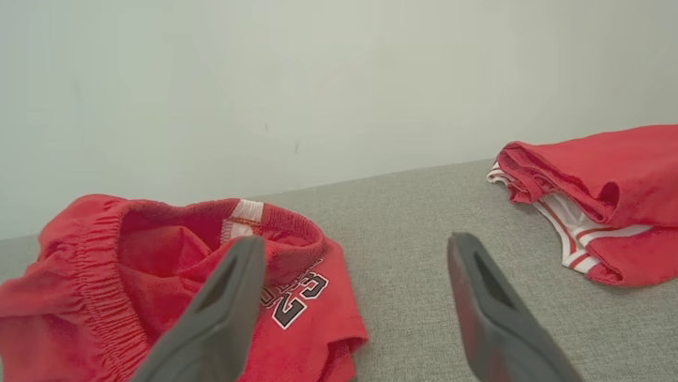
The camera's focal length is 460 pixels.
So how far away from us is point (x=505, y=192) in this picture in centimetres? Answer in a sentence.
In camera coordinates, point (x=505, y=192) has a depth of 38.4 cm.
Next: point (x=160, y=112) or point (x=268, y=303), which is closer to the camera? Answer in a sentence.
Between point (x=160, y=112) and point (x=268, y=303), the one closer to the camera is point (x=268, y=303).
From the viewpoint of this shot, is point (x=169, y=277) under 50 cm away?
yes
How far is point (x=157, y=54) from where the picture was taken in centimetres? Answer in a sentence.
The camera sees point (x=157, y=54) at a depth of 63.1 cm.
Please estimate how far point (x=160, y=112) lies from point (x=157, y=54). I need it in centimetres. Answer in a sentence.
A straight line from point (x=160, y=112) to point (x=157, y=54) would be 7.5 cm long.
Report the point-to-point distance between point (x=169, y=277) and point (x=505, y=192). I need it in centimetres. Answer in a sentence.
distance from point (x=169, y=277) to point (x=505, y=192) is roughly 27.2 cm
Along the viewing direction, how far away is point (x=460, y=111) in centimetres? Answer in a sentence.
Measured from the camera, point (x=460, y=111) is 62.4 cm away.
Give me the direct distance from point (x=460, y=111) to point (x=134, y=213). I need it in centimetres. Answer in a sentence.
The direct distance between point (x=460, y=111) and point (x=134, y=213) works out to 47.9 cm.
